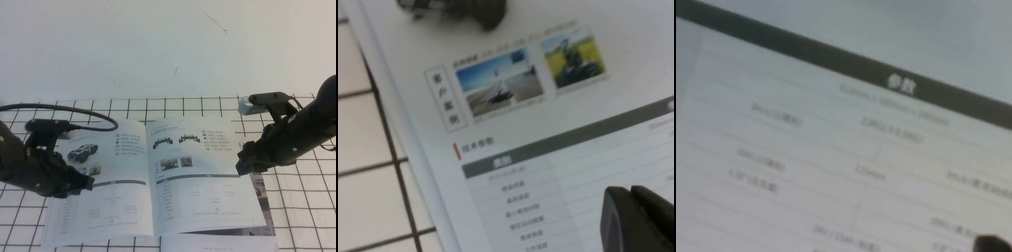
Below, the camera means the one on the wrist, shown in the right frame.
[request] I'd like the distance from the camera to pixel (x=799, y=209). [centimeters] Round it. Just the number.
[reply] 20
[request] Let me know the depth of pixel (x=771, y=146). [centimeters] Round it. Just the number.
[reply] 20
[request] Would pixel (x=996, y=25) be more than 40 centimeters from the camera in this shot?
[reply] No.
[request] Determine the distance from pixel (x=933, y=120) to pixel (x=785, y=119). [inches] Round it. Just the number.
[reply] 2
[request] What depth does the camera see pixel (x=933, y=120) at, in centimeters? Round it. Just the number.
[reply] 19
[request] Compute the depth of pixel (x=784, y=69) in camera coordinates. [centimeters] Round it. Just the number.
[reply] 20
